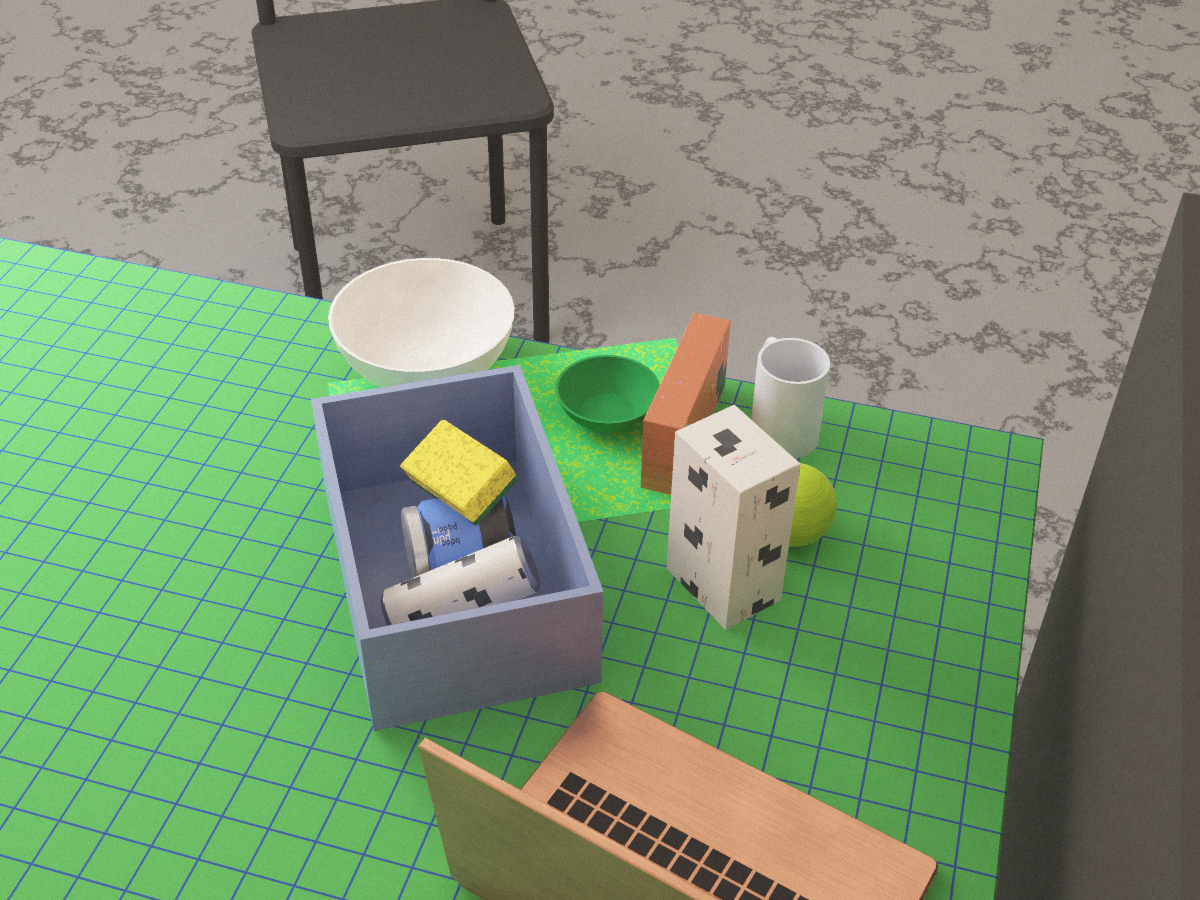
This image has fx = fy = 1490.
Compare the depth of point (958, 130) and the box at pixel (684, 396). Which is farther?

point (958, 130)

Report the depth value at the sponge at pixel (460, 471). I need it in m. Just the number.

1.33

nearer the camera? point (642, 802) or the bowl at pixel (606, 392)

point (642, 802)

What's the camera's distance to point (441, 493) (m)? Just the number.

1.33

How far back from the lens is point (1058, 798) (m)? Just the number.

1.33

camera to point (1133, 225) distance pls
I need it in m. Just the number.

2.91

What depth does the camera see point (1010, 213) at (m)? Just the number.

2.94

Tell me how far into the scene point (672, 265) sits, measured from the camera. I need it in m. Just the number.

2.80

